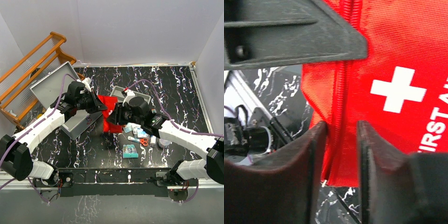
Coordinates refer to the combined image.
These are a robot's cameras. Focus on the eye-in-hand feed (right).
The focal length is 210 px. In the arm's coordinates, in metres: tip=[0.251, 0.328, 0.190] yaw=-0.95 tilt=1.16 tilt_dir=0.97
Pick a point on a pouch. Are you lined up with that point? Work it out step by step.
Pouch: at (420, 77)
Where the gripper would land if lowered vertically: (341, 123)
Error right in the picture ≈ 0.053 m
Error up in the picture ≈ 0.028 m
Picture right, in the arm's axes = (cos(yaw), sin(yaw)) = (cos(-0.95), sin(-0.95)) = (0.582, -0.813)
Picture up, in the arm's axes = (-sin(yaw), cos(yaw)) = (0.813, 0.582)
Move = error right × picture right + error up × picture up = 0.053 × (0.582, -0.813) + 0.028 × (0.813, 0.582) = (0.054, -0.027) m
Goal = tip + move = (0.251, 0.328) + (0.054, -0.027) = (0.305, 0.301) m
Distance to move = √(0.054² + (-0.027)²) = 0.060 m
Lined up (within 0.02 m)? 0.060 ≥ 0.02, so no
